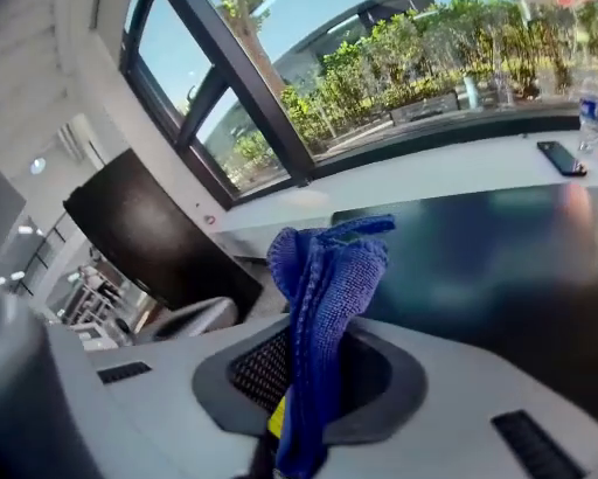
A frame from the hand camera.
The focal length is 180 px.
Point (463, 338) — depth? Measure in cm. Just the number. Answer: 10.5
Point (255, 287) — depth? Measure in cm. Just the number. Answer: 109.0
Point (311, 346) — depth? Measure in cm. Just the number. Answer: 8.2
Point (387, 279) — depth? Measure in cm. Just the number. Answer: 18.9
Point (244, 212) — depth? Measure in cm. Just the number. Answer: 111.8
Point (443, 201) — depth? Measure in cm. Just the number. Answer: 20.6
